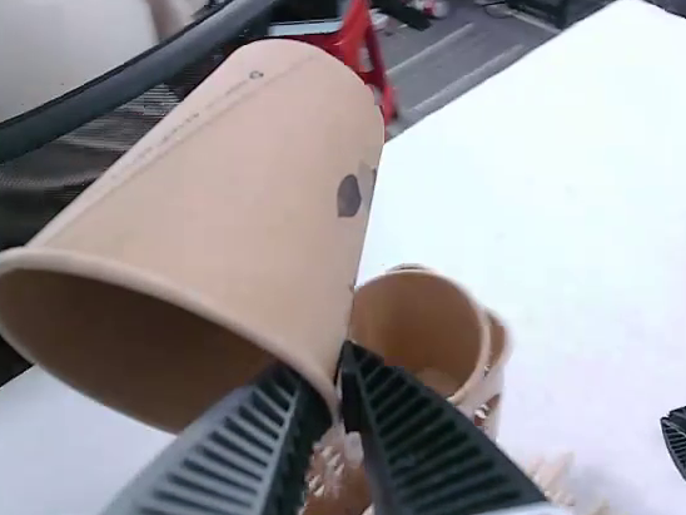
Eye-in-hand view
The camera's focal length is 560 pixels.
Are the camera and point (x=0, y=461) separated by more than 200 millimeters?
yes

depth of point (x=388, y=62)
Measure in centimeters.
202.7 centimeters

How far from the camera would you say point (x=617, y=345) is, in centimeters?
39.1 centimeters

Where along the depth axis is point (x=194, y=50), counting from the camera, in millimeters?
460 millimeters

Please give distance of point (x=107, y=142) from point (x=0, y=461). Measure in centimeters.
32.8 centimeters

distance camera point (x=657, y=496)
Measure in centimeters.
32.9 centimeters

